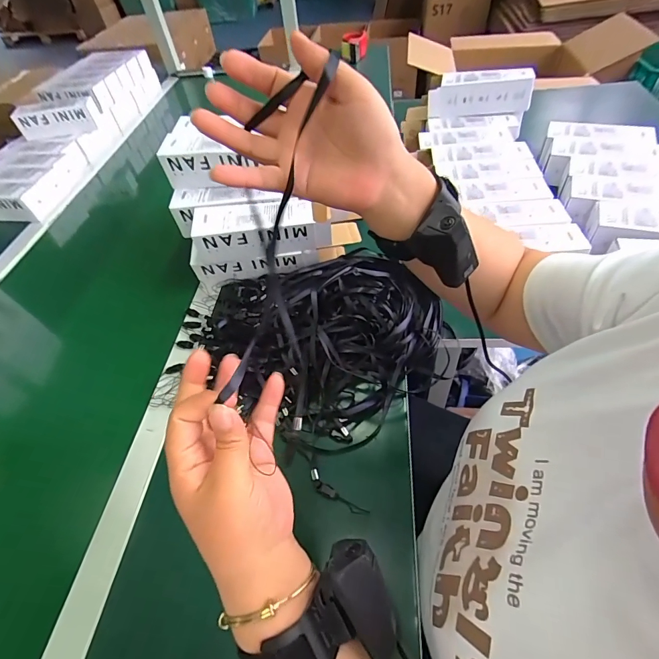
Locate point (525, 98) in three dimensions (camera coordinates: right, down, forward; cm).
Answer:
(39.6, -46.5, 75.6)

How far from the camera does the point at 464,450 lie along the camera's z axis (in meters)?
0.296

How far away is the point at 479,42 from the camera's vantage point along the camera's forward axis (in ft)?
4.455

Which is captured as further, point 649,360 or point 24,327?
point 24,327

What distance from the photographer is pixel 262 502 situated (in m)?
0.233

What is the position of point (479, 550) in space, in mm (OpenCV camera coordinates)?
(94, 139, 234)

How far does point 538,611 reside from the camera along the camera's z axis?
0.185m

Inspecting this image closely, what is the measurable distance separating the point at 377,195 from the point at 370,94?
0.065 metres

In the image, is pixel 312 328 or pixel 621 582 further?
pixel 312 328

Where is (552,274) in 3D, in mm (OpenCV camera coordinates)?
(192, -47, 322)

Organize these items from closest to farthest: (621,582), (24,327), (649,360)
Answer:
(621,582) < (649,360) < (24,327)

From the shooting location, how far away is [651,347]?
0.707 feet

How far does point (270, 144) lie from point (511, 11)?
7.587 ft

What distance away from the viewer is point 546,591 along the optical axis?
0.186 meters

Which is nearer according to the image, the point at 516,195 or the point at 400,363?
the point at 400,363

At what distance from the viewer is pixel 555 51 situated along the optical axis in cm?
133.0

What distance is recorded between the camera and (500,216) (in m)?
0.586

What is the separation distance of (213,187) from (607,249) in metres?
0.609

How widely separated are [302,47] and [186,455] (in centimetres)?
27.0

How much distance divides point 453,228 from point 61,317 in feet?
3.480

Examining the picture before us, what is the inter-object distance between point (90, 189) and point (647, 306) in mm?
1176

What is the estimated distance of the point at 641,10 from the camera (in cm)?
169.1

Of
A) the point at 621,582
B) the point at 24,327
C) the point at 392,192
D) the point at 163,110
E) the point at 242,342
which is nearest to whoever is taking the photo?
the point at 621,582
